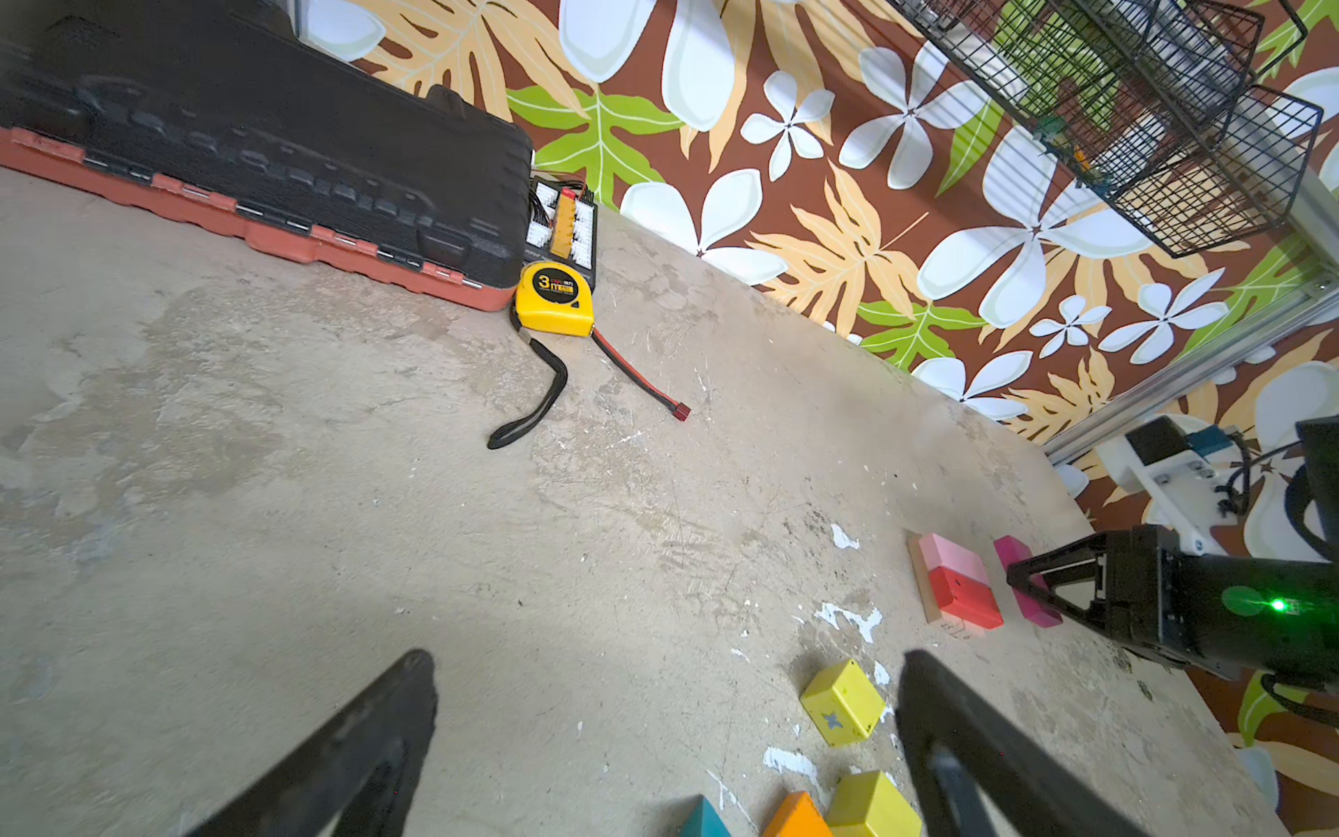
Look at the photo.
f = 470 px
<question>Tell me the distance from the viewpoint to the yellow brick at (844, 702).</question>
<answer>0.263 meters</answer>
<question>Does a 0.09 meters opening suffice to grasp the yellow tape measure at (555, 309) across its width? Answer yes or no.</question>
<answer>yes</answer>
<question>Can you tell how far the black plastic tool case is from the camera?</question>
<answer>0.249 meters</answer>
